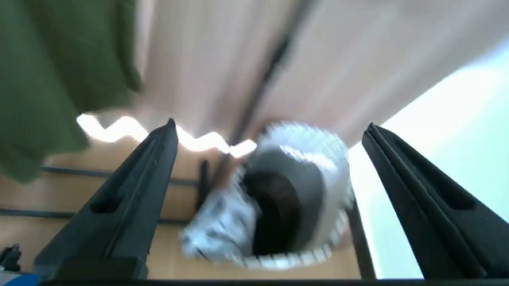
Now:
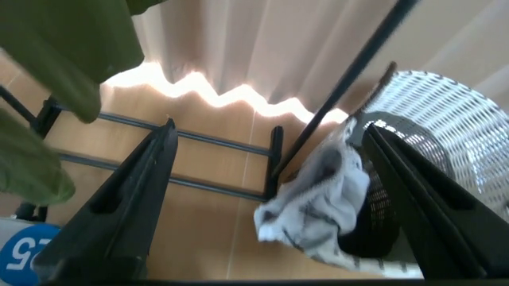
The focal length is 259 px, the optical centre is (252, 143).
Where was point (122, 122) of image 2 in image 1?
[62, 173]
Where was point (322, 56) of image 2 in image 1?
[231, 105]
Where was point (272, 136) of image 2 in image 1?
[200, 169]
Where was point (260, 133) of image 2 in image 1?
[190, 168]
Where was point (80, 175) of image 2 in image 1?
[25, 228]
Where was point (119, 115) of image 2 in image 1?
[59, 167]
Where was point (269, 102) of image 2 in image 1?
[193, 137]
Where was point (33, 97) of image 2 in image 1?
out of view
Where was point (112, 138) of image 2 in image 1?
[54, 189]
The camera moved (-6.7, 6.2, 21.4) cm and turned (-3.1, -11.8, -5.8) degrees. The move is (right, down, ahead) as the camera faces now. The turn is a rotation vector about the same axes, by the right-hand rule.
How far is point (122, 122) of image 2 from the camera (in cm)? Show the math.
In image 1: (62, 173)
Lens distortion: small
Without the rotation = (62, 173) rotated by (3.1, 11.8, 5.8) degrees = (133, 142)
Disparity in y = 142 - 122 = 20 px
Pixels from centre = 142 - 143 = -1 px
Depth = (focal length * move down - pixels from centre * move ahead) / disparity = (259 * 6.2 - (-1) * 21.4) / 20 = (1605.8 - (-21.4)) / 20 = 1627.2 / 20 = 81.4 cm
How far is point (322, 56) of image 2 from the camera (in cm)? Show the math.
In image 1: (231, 105)
Lens distortion: small
Without the rotation = (231, 105) rotated by (3.1, 11.8, 5.8) degrees = (289, 91)
Disparity in y = 91 - 56 = 35 px
Pixels from centre = 91 - 143 = -52 px
Depth = (focal length * move down - pixels from centre * move ahead) / disparity = (259 * 6.2 - (-52) * 21.4) / 35 = (1605.8 - (-1112.8)) / 35 = 2718.6 / 35 = 77.7 cm
